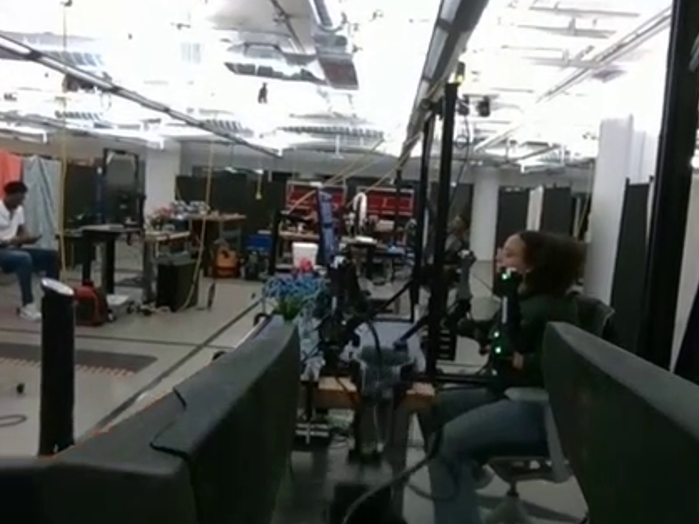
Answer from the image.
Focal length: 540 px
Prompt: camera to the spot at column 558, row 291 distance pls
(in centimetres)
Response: about 214.1 cm

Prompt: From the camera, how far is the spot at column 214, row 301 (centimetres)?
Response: about 655.0 cm

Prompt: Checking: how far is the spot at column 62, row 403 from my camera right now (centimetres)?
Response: about 250.9 cm

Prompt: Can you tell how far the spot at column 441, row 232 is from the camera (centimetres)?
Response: about 183.5 cm

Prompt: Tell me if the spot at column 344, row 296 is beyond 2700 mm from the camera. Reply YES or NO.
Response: NO

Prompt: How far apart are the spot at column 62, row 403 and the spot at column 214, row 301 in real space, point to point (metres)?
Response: about 4.056 m

